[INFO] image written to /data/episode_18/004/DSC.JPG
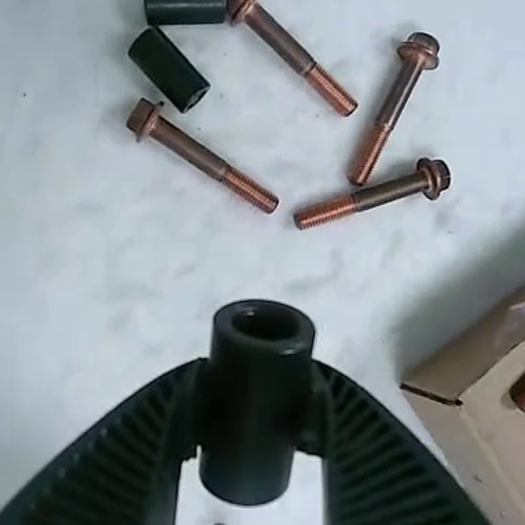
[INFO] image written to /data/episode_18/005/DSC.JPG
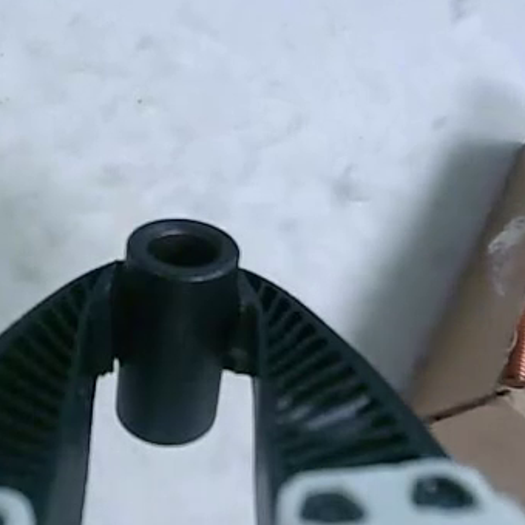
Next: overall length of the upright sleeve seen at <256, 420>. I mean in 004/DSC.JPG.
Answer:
around 4.1 centimetres
